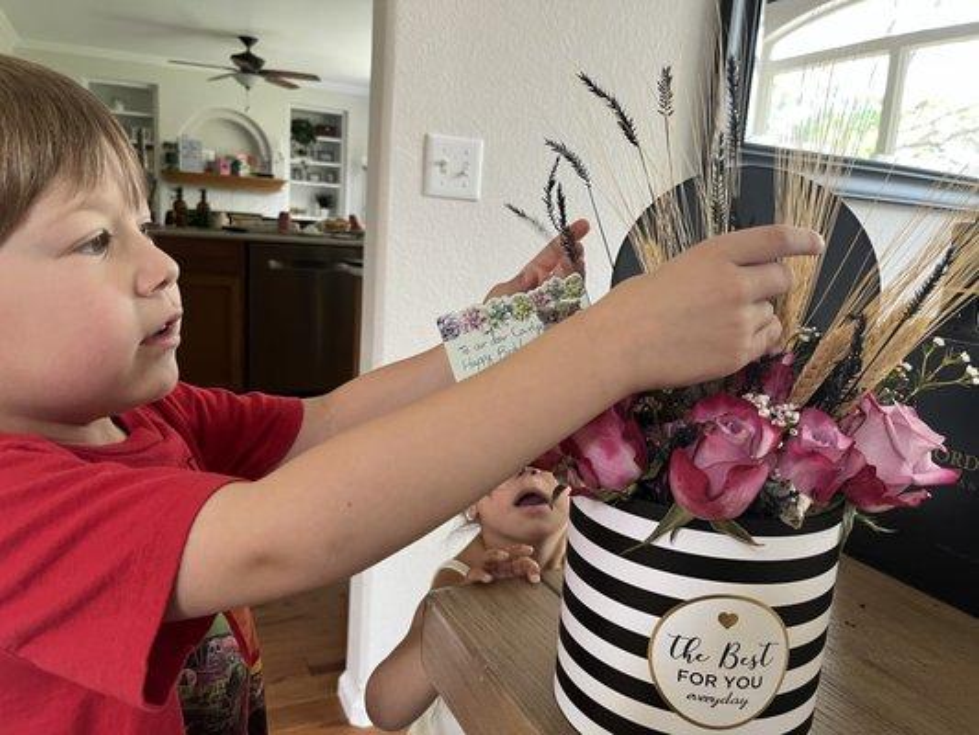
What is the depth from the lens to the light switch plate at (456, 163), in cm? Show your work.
Opposite edges: (454, 135), (454, 200)
Actual size parallel to the image plane ≈ 10.8 cm
Apparent size = 200 - 135 = 65 px
Focal length ≈ 790 px
Depth = focal length · actual size / apparent size = 790 · 10.8 / 65 = 131.3 cm
